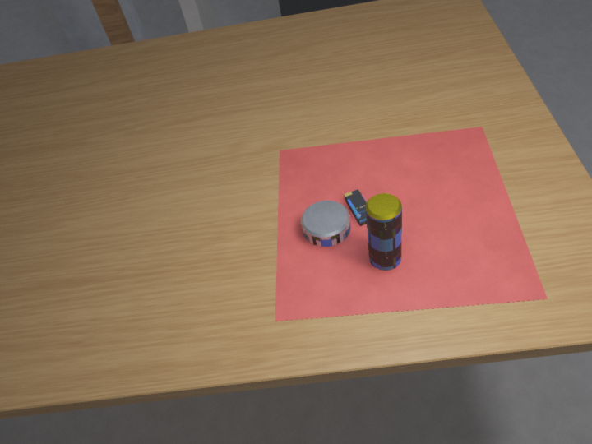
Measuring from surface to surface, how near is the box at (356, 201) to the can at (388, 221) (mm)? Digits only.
56
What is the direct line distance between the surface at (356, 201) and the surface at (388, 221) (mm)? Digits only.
190
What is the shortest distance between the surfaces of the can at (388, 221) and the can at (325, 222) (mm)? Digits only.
52
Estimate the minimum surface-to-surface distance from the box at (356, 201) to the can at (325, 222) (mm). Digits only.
13
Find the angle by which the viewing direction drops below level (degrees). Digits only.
48
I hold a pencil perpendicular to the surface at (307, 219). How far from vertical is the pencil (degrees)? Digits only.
1
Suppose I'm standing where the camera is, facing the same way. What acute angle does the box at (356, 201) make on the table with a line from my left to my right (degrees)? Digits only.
72
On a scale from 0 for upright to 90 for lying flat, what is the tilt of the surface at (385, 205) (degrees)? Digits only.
90
